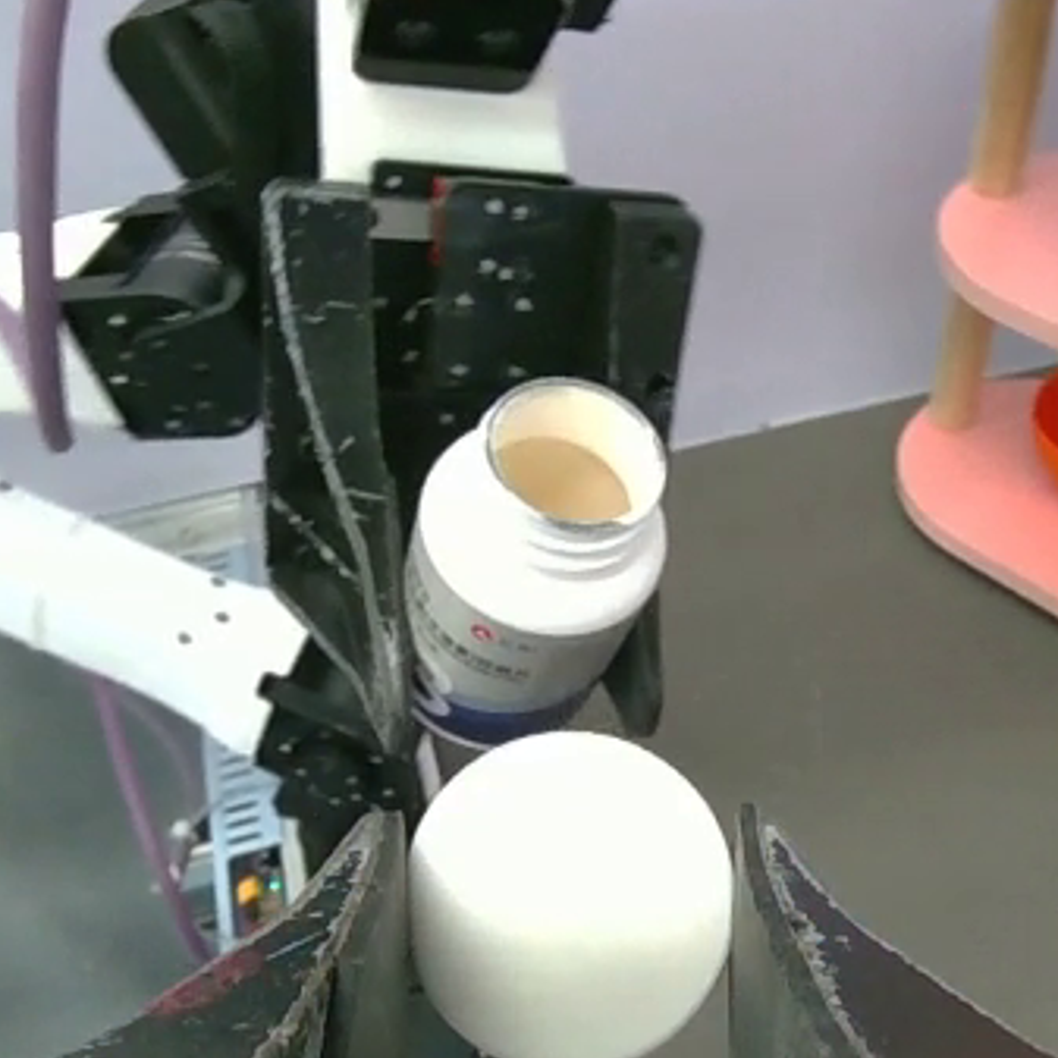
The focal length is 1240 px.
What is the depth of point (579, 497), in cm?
23.7
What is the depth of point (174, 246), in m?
0.39
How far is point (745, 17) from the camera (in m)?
0.70
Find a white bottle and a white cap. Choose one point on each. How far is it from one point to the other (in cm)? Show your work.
White bottle: at (535, 566), depth ≈ 23.3 cm
White cap: at (569, 864), depth ≈ 13.7 cm
Difference in the image plane ≈ 4.3 cm
Depth difference = 23.3 − 13.7 = 9.6 cm
Total distance = √(difference in the image plane² + depth difference²) = √(4.3² + 9.6²) = 10.5 cm
